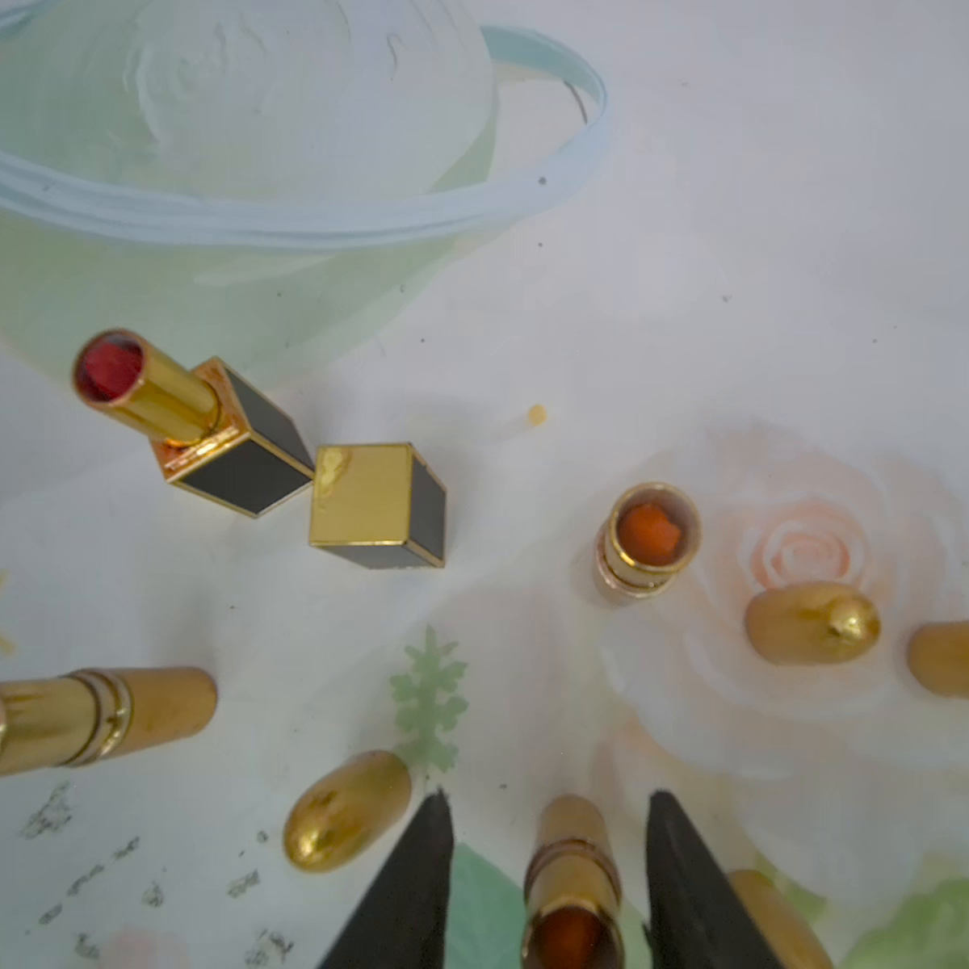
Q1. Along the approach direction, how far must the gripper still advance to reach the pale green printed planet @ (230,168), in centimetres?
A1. 15.7 cm

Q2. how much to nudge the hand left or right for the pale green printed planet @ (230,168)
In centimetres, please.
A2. left 11.4 cm

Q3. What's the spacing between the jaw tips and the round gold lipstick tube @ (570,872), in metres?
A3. 0.013 m

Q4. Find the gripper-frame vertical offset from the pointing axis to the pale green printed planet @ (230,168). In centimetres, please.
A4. up 10.2 cm

